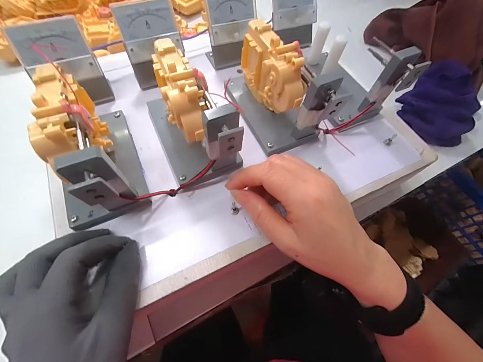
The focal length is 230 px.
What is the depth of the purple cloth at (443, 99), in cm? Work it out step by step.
Opposite edges: (412, 129), (470, 70)
Physical span ≈ 13.3 cm
Span in the image = sqrt((470 - 412)^2 + (129 - 70)^2) = 83 px
Depth = focal length * physical span / span in the image = 230 * 13.3 / 83 = 36.9 cm
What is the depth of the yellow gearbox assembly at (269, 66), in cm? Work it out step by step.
Opposite edges: (270, 24), (270, 110)
Physical span ≈ 8.9 cm
Span in the image = 110 - 24 = 86 px
Depth = focal length * physical span / span in the image = 230 * 8.9 / 86 = 23.8 cm
